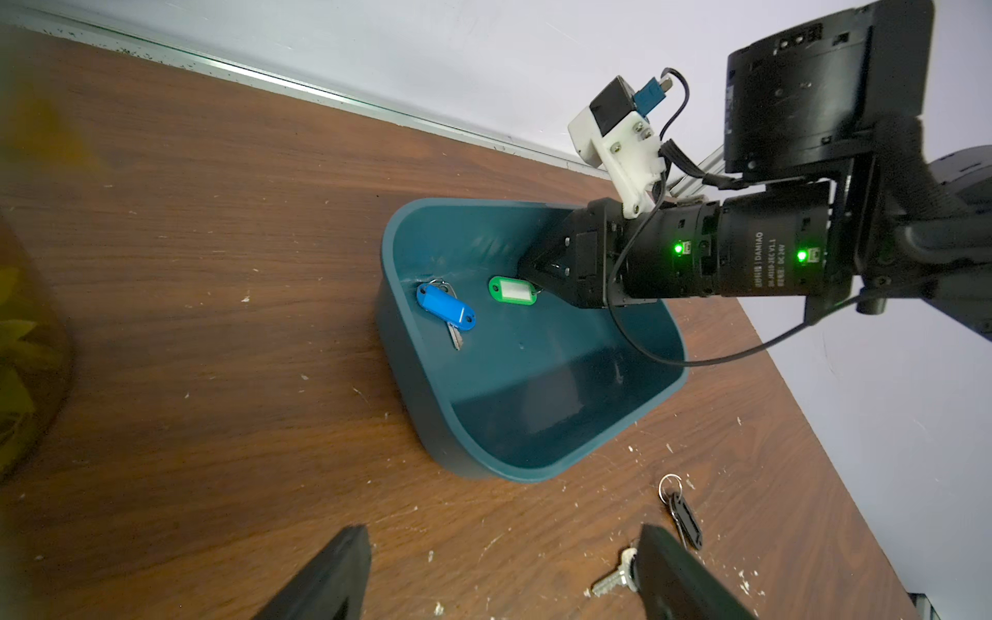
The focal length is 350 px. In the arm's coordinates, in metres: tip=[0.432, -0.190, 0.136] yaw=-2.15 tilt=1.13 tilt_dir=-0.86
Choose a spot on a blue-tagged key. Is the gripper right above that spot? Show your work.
Blue-tagged key: at (445, 306)
Where the gripper would land: (380, 555)
Offset right in the picture ≈ 0.018 m
Offset up in the picture ≈ 0.148 m
Picture right, in the arm's axes = (cos(yaw), sin(yaw)) = (cos(-2.15), sin(-2.15)) = (-0.547, -0.837)
Picture up, in the arm's axes = (-sin(yaw), cos(yaw)) = (0.837, -0.547)
Move = offset right × picture right + offset up × picture up = 0.018 × (-0.547, -0.837) + 0.148 × (0.837, -0.547) = (0.114, -0.096) m
Target = tip + move = (0.432, -0.190) + (0.114, -0.096) = (0.546, -0.286) m
Distance to move = √(0.114² + (-0.096)²) = 0.149 m
Lined up (within 0.02 m)? 0.149 ≥ 0.02, so no
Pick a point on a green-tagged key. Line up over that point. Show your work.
Green-tagged key: at (512, 290)
Where the gripper would land: (380, 555)
Offset right in the picture ≈ 0.079 m
Offset up in the picture ≈ 0.188 m
Picture right, in the arm's axes = (cos(yaw), sin(yaw)) = (cos(-2.15), sin(-2.15)) = (-0.547, -0.837)
Picture up, in the arm's axes = (-sin(yaw), cos(yaw)) = (0.837, -0.547)
Move = offset right × picture right + offset up × picture up = 0.079 × (-0.547, -0.837) + 0.188 × (0.837, -0.547) = (0.114, -0.169) m
Target = tip + move = (0.432, -0.190) + (0.114, -0.169) = (0.546, -0.359) m
Distance to move = √(0.114² + (-0.169)²) = 0.204 m
Lined up already (within 0.02 m)? 0.204 ≥ 0.02, so no
